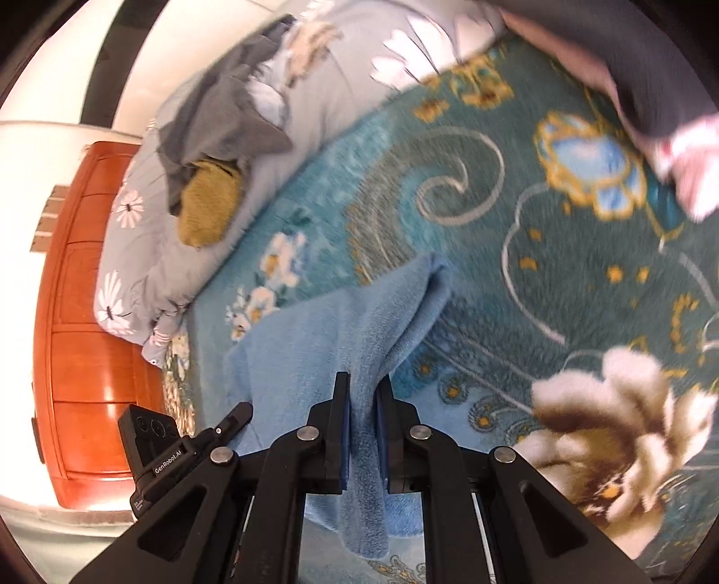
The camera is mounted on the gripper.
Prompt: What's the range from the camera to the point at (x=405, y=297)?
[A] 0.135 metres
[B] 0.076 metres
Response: [A]

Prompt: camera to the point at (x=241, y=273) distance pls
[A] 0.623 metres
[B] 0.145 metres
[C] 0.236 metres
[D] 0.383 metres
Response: [D]

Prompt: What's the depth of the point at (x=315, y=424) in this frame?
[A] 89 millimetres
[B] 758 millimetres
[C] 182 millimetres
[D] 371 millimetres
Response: [A]

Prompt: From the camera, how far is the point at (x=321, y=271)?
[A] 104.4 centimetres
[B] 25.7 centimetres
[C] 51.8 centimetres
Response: [B]

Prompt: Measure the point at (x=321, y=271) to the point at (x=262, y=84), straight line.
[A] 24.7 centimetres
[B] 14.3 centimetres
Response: [A]

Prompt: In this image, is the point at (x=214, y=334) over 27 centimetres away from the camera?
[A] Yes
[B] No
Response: [A]

